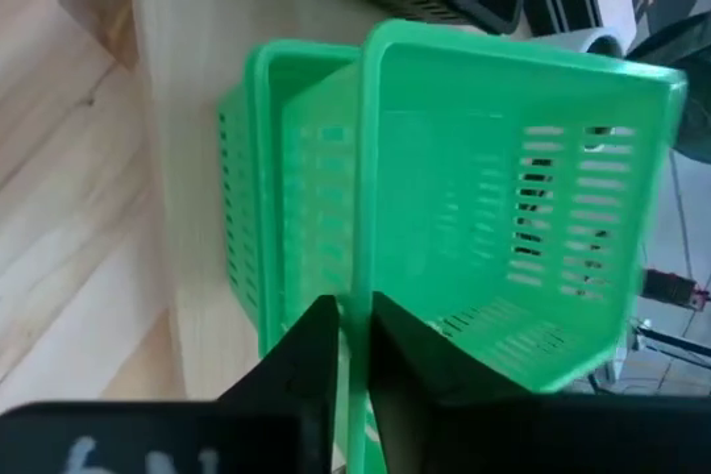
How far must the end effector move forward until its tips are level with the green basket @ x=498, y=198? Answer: 119 millimetres
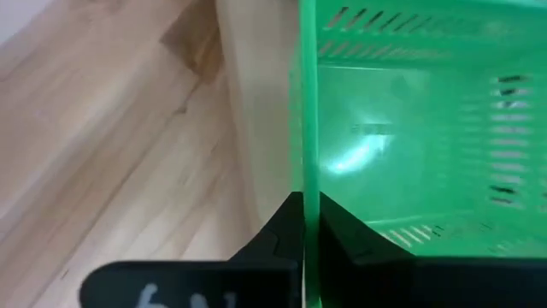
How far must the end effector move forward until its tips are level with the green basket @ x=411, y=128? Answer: 105 millimetres
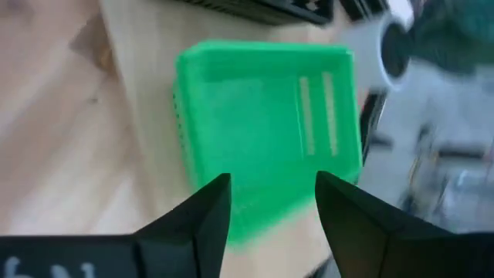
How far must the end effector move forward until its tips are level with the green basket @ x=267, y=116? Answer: 145 millimetres
